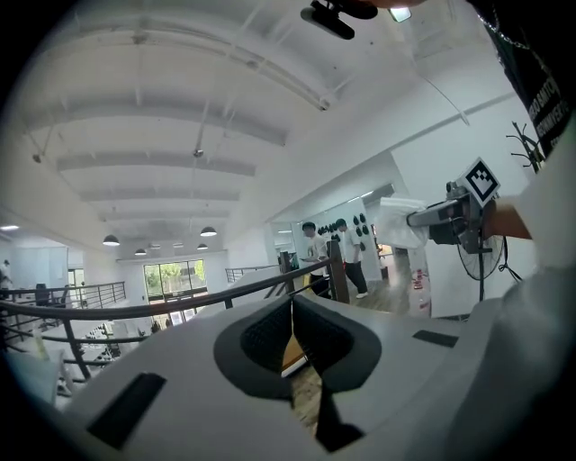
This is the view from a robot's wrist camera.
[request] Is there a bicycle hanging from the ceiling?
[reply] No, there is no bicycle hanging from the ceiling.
[request] Which of the spot at pixel x=302, y=188 and the spot at x=396, y=224 is the camera farther from?
[reply] The spot at pixel x=302, y=188.
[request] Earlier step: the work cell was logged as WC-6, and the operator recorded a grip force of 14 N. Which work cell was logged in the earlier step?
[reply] Work cell WC-6.
[request] What's the camera's distance to the spot at pixel x=219, y=120?
[reply] 1.82 meters.
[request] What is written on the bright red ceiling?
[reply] The ceiling is white, not red.
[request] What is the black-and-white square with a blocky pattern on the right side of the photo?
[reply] It is a fiducial marker.
